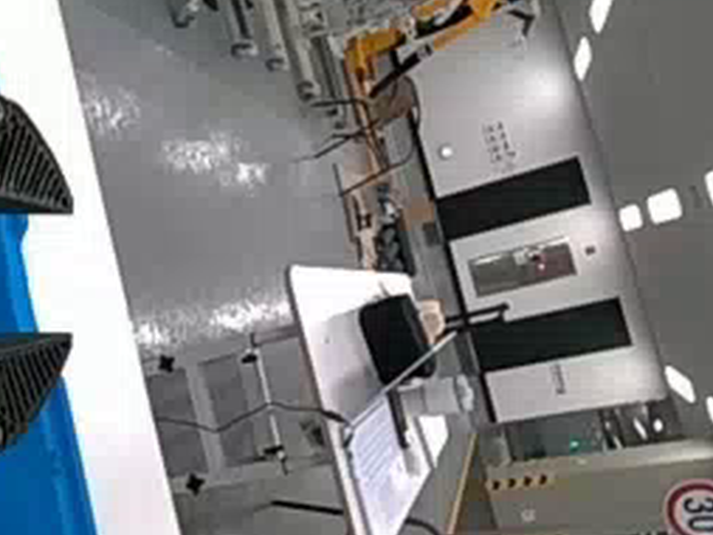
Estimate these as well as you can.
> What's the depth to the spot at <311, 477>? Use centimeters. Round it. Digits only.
272
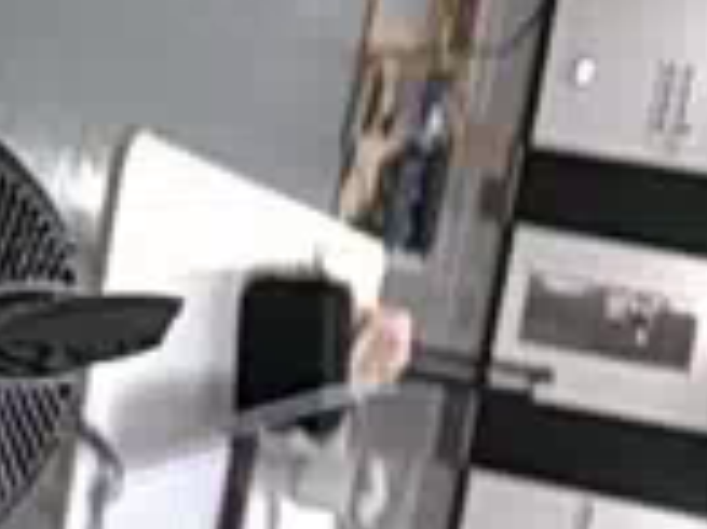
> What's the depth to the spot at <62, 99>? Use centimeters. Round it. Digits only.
248
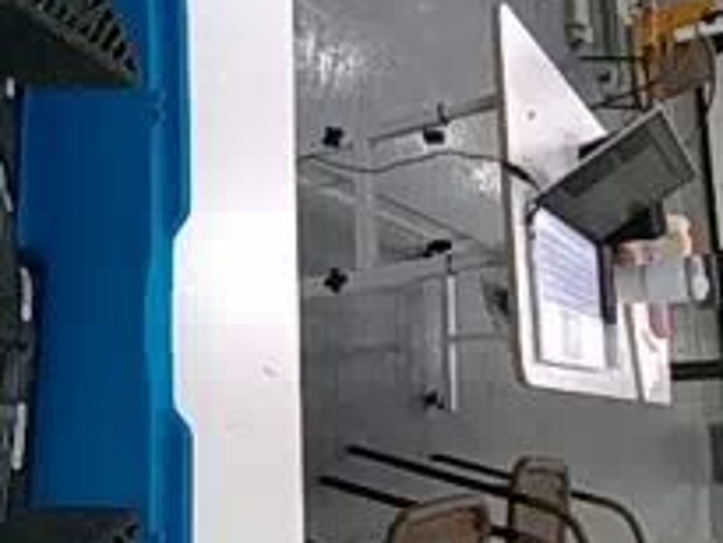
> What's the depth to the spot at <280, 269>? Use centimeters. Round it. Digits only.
51
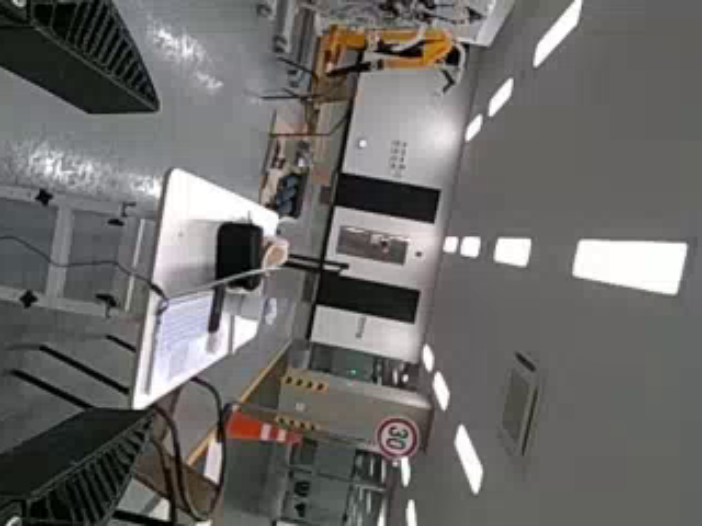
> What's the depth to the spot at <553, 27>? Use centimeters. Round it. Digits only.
549
